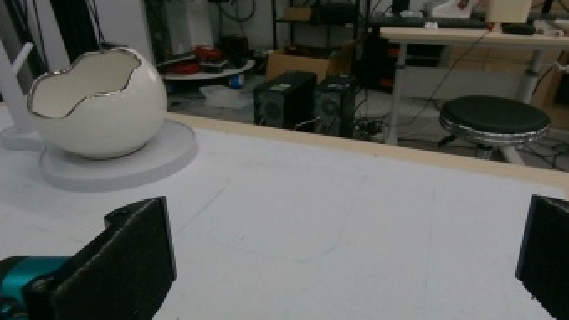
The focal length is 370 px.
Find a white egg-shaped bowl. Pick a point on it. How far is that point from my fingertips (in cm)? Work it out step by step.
Where the fingertips would meet: pixel (334, 216), depth ≈ 11.2 cm
White egg-shaped bowl: pixel (97, 103), depth ≈ 33.6 cm
Forward = object depth - fingertip depth = 33.6 - 11.2 = 22.4 cm
Right of the fingertips ≈ -20.2 cm
Down from the fingertips ≈ -9.3 cm
Distance = sqrt(forward^2 + right^2 + down^2) = sqrt(22.4^2 + (-20.2)^2 + (-9.3)^2) = 31.6 cm
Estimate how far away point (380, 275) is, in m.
0.268
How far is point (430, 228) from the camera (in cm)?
31.3
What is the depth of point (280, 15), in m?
3.178
